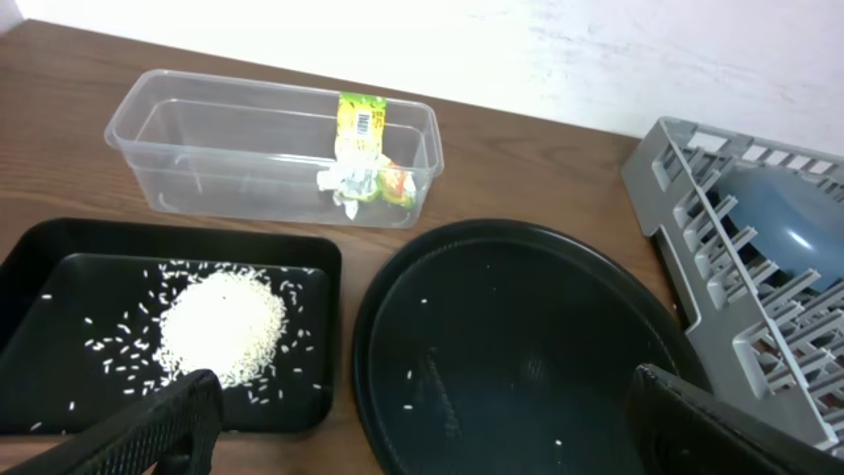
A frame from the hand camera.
**Question:** Test item: indicate whether the shallow black tray @ column 520, row 325 is located left or right of the gripper.
**Answer:** right

**Question:** What distance is the shallow black tray @ column 520, row 325 from the camera at in centimetres?
**Answer:** 45.2 cm

